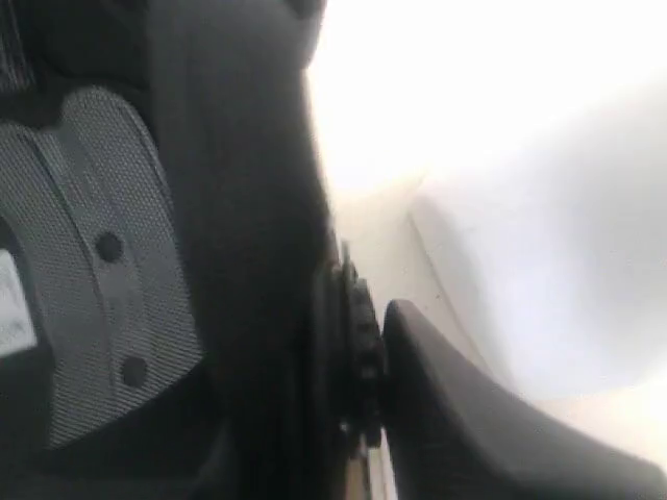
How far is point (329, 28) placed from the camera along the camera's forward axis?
30.9 cm

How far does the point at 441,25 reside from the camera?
1.048ft

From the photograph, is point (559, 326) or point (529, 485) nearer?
point (529, 485)

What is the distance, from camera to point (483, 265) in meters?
0.272

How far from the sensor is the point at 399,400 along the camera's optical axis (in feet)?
0.316

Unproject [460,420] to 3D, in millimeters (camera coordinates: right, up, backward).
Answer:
(17, -26, -68)

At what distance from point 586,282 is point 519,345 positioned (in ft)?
0.152

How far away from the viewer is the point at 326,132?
0.293 m

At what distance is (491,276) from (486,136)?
0.084 metres

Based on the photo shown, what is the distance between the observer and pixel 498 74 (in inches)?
12.38

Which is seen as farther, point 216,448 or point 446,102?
point 446,102

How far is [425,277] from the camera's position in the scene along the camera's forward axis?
0.279 meters

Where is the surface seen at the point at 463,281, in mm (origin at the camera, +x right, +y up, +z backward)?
(71, -29, -276)

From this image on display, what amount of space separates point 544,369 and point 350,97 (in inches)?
7.21

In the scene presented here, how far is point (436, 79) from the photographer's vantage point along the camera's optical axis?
0.310 m

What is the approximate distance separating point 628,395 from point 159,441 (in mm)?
288

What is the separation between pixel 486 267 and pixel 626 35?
0.179m

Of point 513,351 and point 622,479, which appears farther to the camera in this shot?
point 513,351

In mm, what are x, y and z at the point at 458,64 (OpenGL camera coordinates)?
(77, 99, -314)

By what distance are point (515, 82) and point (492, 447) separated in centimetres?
29.2

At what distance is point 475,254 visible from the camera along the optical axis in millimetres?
272
